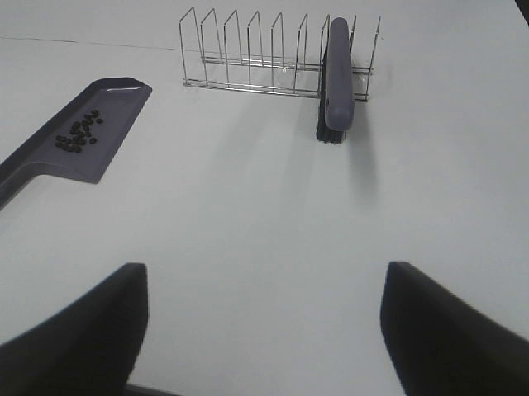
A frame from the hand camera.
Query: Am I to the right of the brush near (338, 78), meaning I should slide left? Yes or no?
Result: No.
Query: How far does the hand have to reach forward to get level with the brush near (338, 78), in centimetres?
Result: 34.6 centimetres.
